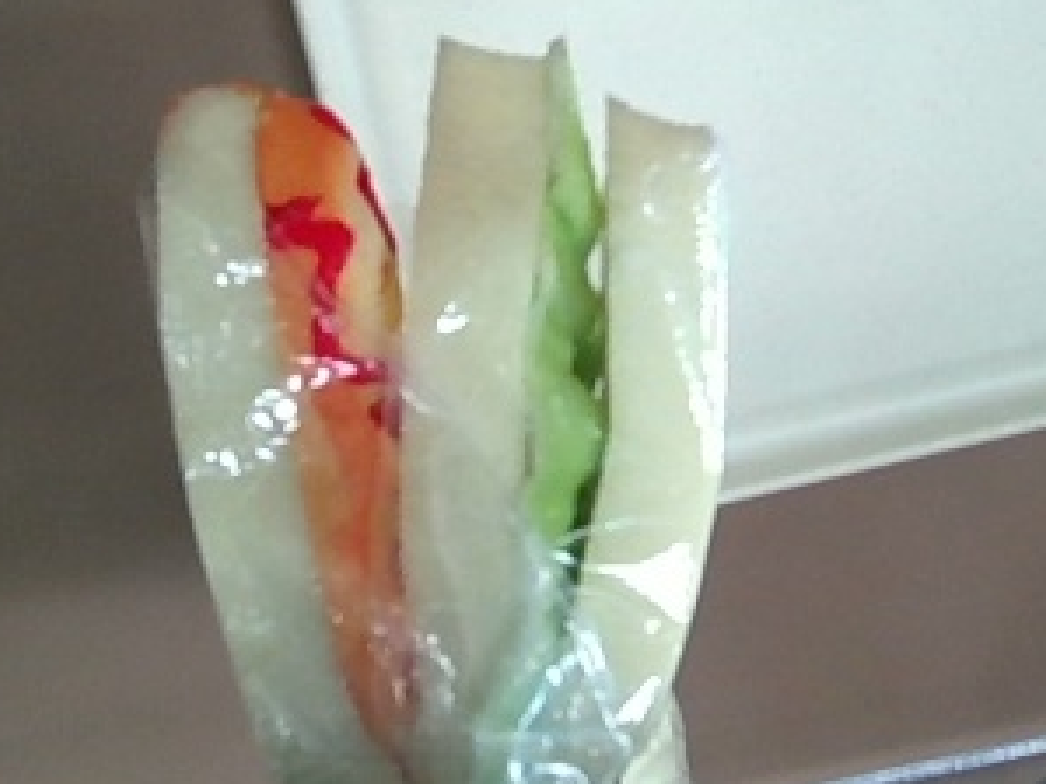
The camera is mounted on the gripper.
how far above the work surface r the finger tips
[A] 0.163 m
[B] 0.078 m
A
